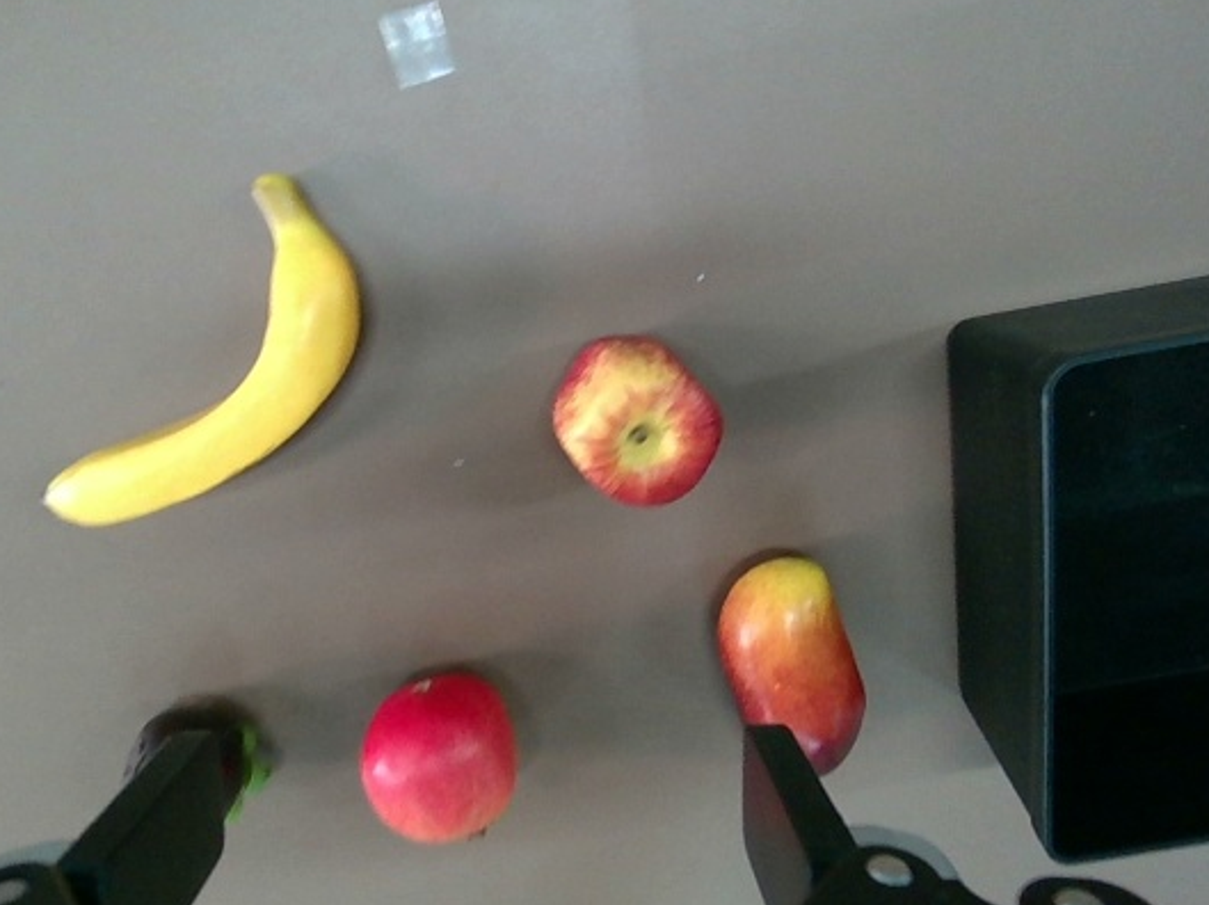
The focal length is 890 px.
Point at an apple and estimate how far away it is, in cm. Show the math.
Position in the image: (636, 423)
Opposite edges: (574, 360), (695, 482)
Size in the image = sqrt((695 - 574)**2 + (482 - 360)**2) = 172 px
Actual size ~ 7.3 cm
Depth = focal length * actual size / size in the image = 890 * 7.3 / 172 = 37.8 cm
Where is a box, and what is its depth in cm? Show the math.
Position in the image: (1109, 414)
Opposite edges: (1108, 295), (1108, 853)
Size in the image = 853 - 295 = 558 px
Actual size ~ 25.2 cm
Depth = focal length * actual size / size in the image = 890 * 25.2 / 558 = 40.2 cm
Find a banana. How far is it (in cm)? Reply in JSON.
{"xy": [129, 481], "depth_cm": 39.8}
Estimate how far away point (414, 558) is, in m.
0.450
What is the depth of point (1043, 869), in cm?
52.7
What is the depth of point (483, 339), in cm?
41.5
